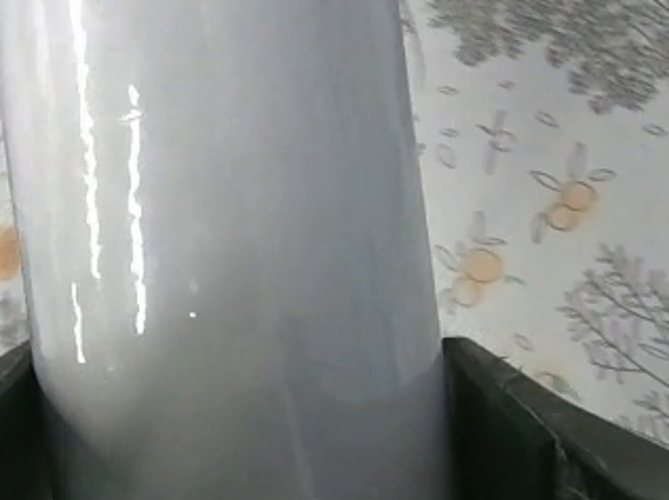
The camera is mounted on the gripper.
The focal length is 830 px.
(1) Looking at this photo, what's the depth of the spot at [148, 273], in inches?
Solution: 4.0 inches
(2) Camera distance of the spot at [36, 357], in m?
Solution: 0.117 meters
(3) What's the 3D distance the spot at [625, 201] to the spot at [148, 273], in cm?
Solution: 18.6 centimeters
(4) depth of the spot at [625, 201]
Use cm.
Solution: 25.3 centimeters
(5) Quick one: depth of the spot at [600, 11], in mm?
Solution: 268 millimeters
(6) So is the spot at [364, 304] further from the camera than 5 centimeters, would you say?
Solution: Yes
